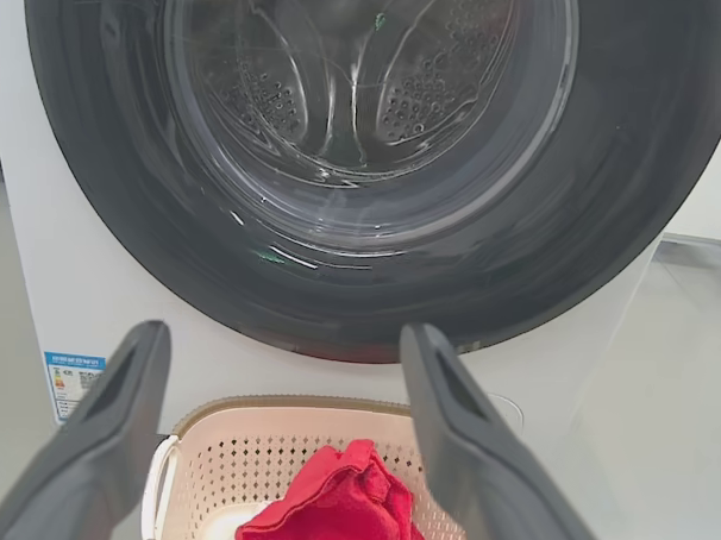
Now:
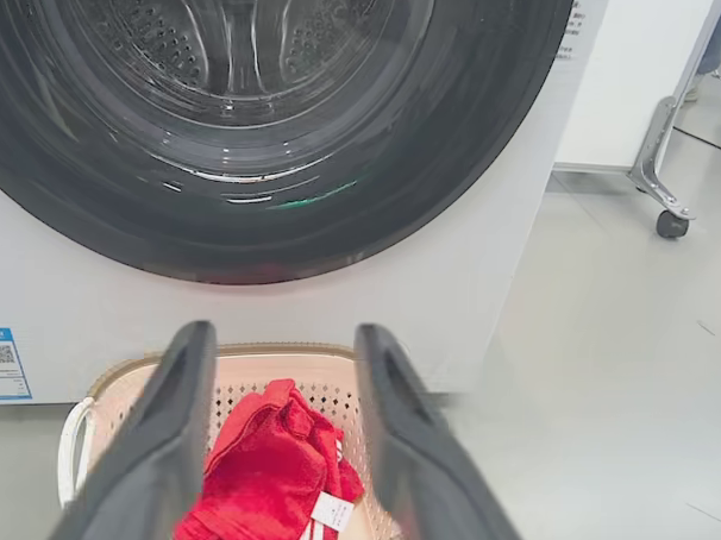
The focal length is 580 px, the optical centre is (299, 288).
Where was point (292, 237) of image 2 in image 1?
[383, 300]
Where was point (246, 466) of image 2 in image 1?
[319, 522]
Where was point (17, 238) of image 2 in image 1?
[123, 277]
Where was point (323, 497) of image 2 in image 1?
out of view
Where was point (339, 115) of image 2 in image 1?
[439, 186]
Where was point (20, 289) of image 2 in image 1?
[119, 324]
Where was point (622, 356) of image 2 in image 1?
[710, 444]
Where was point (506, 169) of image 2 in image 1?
hidden
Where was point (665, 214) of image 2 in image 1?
out of view
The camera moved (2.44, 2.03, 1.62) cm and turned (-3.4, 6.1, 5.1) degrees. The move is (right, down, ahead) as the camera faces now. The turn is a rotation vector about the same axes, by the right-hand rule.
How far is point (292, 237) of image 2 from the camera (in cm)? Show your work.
Match in image 1: (383, 300)
Lens distortion: small
Corrected for the turn = (383, 300) rotated by (3.4, -6.1, -5.1) degrees = (320, 261)
Parallax in x = 320 - 292 = 28 px
Pixels from centre = 320 - 299 = 21 px
Depth = (focal length · move right - pixels from centre · move ahead) / parallax = (580 · 2.44 - 21 · 1.62) / 28 = (1415.2 - 34.02) / 28 = 1381.18 / 28 = 49.3 cm
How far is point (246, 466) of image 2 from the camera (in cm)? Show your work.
Match in image 1: (319, 522)
Lens distortion: small
Corrected for the turn = (319, 522) rotated by (3.4, -6.1, -5.1) degrees = (276, 483)
Parallax in x = 276 - 246 = 30 px
Pixels from centre = 276 - 299 = -23 px
Depth = (focal length · move right - pixels from centre · move ahead) / parallax = (580 · 2.44 - (-23) · 1.62) / 30 = (1415.2 - (-37.26)) / 30 = 1452.46 / 30 = 48.4 cm
